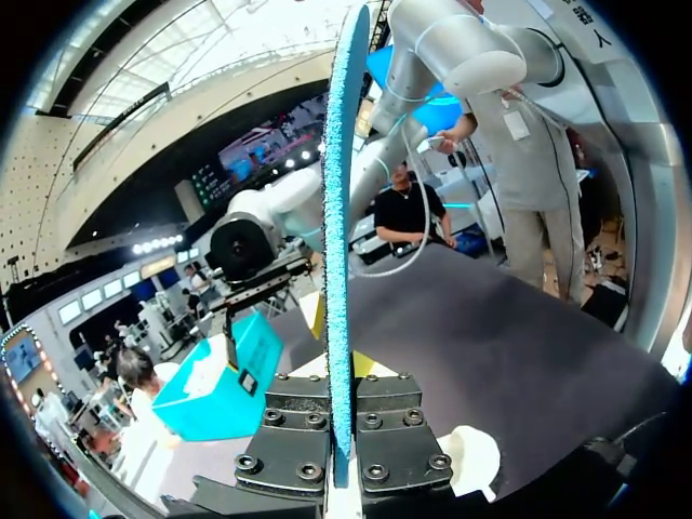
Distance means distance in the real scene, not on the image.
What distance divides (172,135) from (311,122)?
3.95 metres

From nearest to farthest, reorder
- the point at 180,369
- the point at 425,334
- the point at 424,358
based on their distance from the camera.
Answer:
the point at 424,358 < the point at 425,334 < the point at 180,369

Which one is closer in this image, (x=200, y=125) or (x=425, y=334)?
(x=425, y=334)

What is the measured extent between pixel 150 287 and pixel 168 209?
2.21m

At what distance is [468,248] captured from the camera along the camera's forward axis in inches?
81.98

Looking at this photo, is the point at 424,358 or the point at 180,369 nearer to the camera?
the point at 424,358

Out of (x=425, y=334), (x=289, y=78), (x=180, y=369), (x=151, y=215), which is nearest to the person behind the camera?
(x=425, y=334)

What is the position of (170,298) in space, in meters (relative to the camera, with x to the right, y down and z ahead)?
(-4.436, 0.881, 4.565)

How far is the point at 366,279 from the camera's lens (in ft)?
2.90

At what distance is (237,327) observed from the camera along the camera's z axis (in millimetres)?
671

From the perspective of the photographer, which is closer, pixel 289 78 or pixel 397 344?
pixel 397 344

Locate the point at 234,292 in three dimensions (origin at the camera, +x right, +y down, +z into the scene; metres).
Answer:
(-0.134, 0.034, 0.255)

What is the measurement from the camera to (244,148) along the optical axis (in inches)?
198.71

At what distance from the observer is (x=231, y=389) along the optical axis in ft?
1.23

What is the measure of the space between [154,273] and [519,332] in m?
6.94

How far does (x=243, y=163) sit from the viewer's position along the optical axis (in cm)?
517.8

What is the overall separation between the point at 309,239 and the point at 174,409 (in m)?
0.50

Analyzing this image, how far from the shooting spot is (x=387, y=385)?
0.256ft

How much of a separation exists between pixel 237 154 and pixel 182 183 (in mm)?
1841

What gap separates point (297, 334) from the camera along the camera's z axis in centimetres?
72.4

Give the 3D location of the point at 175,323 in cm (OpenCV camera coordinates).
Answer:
(-402.5, 141.9, 425.4)

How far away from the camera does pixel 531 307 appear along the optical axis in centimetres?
31.4

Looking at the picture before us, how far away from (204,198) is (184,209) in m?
0.73
